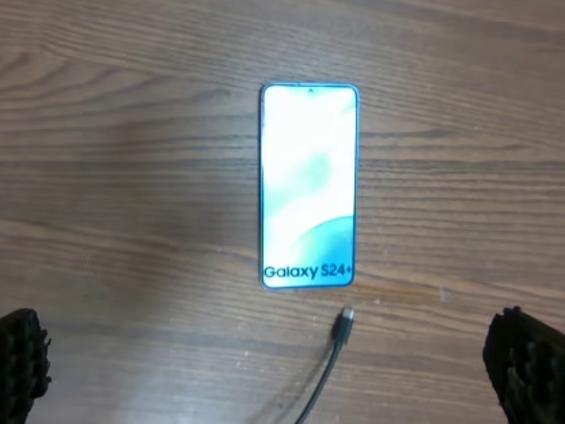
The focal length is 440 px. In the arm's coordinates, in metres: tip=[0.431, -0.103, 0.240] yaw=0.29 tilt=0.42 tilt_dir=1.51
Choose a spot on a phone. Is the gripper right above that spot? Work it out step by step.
Phone: at (308, 110)
Spot straight below the gripper: (207, 204)
Gap right in the picture ≈ 0.076 m
Gap up in the picture ≈ 0.072 m
Picture right, in the arm's axes = (cos(yaw), sin(yaw)) = (cos(0.29), sin(0.29)) = (0.958, 0.286)
Picture up, in the arm's axes = (-sin(yaw), cos(yaw)) = (-0.286, 0.958)
Move = gap right × picture right + gap up × picture up = 0.076 × (0.958, 0.286) + 0.072 × (-0.286, 0.958) = (0.052, 0.091) m
New position = tip + move = (0.431, -0.103) + (0.052, 0.091) = (0.483, -0.012) m
Distance to move = √(0.052² + 0.091²) = 0.105 m
Lined up (within 0.02 m)? 0.105 ≥ 0.02, so no
